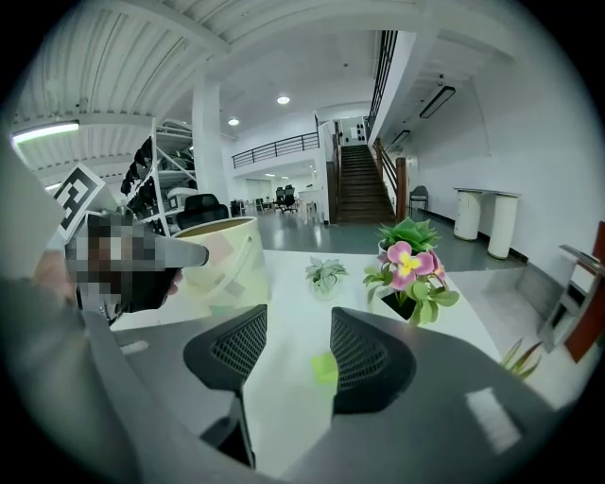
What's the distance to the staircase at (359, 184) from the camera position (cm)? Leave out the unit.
330.4

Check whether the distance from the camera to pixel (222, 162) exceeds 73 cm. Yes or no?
yes

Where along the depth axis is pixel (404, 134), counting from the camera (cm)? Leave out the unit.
273.0

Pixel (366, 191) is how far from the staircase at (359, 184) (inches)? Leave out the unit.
11.5

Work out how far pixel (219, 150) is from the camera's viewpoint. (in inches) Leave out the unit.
51.3

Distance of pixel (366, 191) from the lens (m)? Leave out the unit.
3.134

